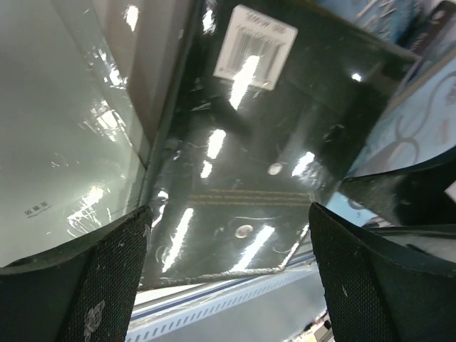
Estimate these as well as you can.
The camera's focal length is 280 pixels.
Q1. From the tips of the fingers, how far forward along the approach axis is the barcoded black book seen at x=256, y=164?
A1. about 3.8 cm

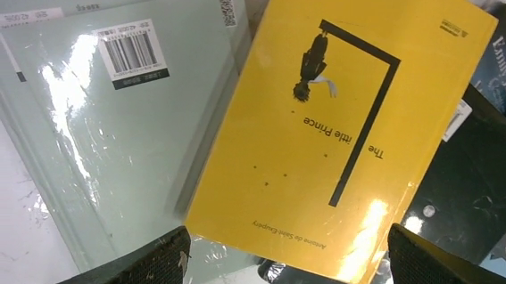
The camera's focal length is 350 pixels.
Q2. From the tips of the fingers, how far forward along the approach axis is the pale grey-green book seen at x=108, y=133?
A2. about 8.1 cm

